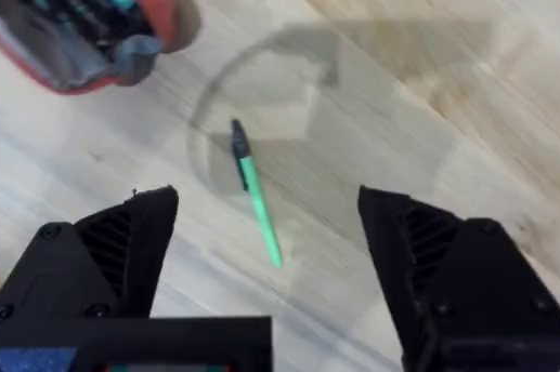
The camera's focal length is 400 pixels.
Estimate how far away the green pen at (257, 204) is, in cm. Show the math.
Real size ≈ 14.6 cm
Opposite edges: (232, 120), (276, 268)
Size in pixels = √((276 − 232)² + (268 − 120)²) = 154 px
Distance = focal length × real size ÷ size in pixels = 400 × 14.6 ÷ 154 = 37.9 cm
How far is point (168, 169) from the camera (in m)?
0.356
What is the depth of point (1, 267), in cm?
39.6
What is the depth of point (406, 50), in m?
0.315
